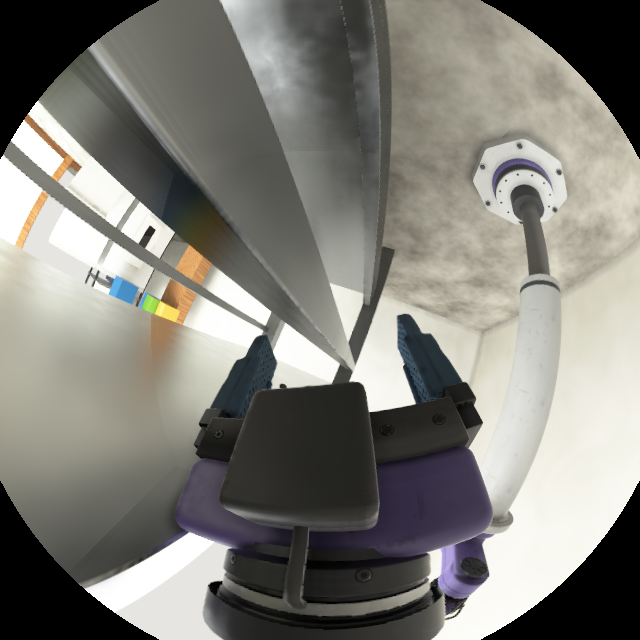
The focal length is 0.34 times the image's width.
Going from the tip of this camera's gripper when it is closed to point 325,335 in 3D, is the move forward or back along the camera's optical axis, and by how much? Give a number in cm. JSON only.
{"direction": "forward", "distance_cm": 2.2}

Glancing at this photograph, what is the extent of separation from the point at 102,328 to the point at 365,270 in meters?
0.79

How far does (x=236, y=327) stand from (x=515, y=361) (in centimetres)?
220.6

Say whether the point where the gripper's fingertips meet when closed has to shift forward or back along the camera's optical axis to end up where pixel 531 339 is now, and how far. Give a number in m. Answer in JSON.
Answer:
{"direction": "forward", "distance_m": 0.122}

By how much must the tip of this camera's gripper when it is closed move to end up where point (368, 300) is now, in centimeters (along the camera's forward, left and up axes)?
(92.3, -23.8, 11.5)

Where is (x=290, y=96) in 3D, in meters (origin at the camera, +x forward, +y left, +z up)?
(0.273, 0.062, 0.467)

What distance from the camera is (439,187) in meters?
0.66

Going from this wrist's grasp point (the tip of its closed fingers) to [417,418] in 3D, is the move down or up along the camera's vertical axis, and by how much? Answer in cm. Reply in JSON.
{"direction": "down", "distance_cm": 1.7}

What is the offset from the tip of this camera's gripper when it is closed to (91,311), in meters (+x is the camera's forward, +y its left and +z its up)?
(0.027, 0.338, 0.028)

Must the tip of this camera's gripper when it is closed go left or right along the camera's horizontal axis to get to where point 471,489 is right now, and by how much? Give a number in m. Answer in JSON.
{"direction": "right", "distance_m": 0.029}

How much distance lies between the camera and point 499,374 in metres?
1.16

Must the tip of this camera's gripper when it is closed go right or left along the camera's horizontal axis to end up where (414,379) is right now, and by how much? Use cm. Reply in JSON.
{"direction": "right", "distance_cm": 4.6}

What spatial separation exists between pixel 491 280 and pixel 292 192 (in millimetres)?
1401

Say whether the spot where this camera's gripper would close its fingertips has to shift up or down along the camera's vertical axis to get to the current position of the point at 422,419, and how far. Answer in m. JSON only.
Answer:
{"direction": "down", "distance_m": 0.017}

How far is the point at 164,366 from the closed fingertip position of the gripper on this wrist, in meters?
0.20

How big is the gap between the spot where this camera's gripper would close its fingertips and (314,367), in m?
1.76

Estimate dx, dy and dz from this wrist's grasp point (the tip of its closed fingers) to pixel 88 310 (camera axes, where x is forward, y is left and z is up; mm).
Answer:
(21, 338, 29)

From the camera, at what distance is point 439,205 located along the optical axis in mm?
743

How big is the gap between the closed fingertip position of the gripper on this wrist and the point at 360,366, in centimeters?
172.2

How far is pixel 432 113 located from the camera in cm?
37.9
